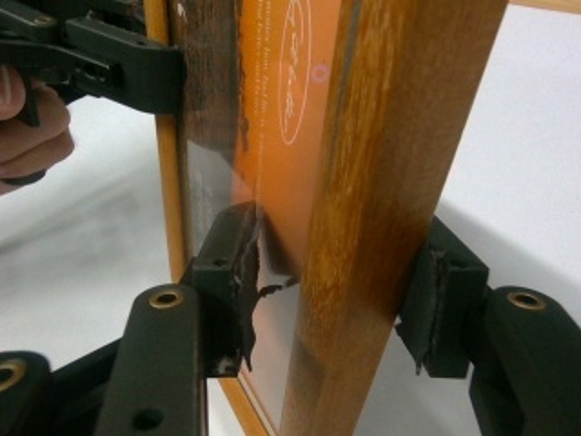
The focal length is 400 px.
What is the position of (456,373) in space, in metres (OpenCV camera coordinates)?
(0.031, 0.029, 0.075)

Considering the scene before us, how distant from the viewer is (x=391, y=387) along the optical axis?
160 millimetres

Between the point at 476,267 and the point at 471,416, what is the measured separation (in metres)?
0.104

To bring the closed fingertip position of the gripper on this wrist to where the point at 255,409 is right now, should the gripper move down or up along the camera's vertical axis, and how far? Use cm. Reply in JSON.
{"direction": "down", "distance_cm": 6.2}

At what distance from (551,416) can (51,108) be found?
0.223 metres

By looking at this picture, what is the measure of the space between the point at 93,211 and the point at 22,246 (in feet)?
0.188

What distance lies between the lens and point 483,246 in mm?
193

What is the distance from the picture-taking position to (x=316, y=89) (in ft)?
0.230

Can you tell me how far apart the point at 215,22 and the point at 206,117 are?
29 millimetres

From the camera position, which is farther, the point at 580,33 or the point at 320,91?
the point at 580,33

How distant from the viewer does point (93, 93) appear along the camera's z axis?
0.460 ft

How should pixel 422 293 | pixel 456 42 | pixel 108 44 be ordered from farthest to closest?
pixel 108 44
pixel 422 293
pixel 456 42

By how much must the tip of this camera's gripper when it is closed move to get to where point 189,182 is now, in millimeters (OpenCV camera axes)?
(-47, -21, 45)

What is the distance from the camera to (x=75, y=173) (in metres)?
0.346

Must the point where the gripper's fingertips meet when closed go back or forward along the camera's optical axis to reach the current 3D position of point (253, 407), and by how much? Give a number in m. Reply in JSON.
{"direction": "forward", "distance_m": 0.031}

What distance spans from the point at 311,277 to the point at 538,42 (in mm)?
326

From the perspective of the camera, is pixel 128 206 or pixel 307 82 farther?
pixel 128 206

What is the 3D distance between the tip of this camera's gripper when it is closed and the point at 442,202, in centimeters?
13.1

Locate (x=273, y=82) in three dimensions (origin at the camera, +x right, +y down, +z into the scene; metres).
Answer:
(-0.004, -0.028, 0.082)

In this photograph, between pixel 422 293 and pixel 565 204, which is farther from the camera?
pixel 565 204

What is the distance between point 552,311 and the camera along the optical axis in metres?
0.064

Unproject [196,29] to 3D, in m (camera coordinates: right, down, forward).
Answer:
(-0.026, -0.052, 0.109)

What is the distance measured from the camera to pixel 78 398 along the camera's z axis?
2.34 inches

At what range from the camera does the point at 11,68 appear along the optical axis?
14.7 cm

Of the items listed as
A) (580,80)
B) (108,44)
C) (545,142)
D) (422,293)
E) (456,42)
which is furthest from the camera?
(580,80)

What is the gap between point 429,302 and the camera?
0.245 ft

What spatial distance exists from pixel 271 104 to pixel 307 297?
0.041m
